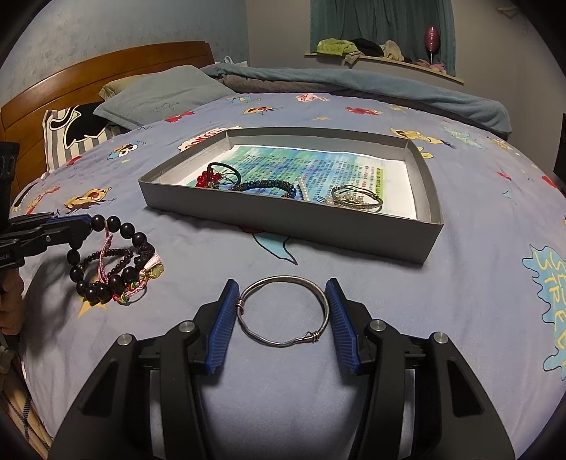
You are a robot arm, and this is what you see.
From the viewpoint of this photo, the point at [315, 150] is 298 mm away.
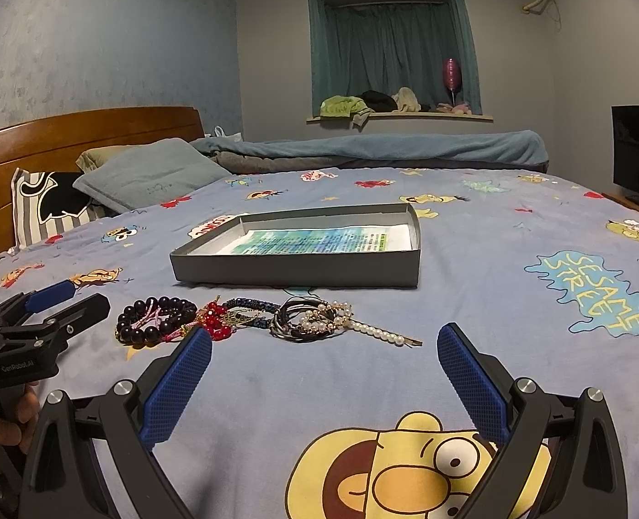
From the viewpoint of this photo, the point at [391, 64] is 2345 mm away.
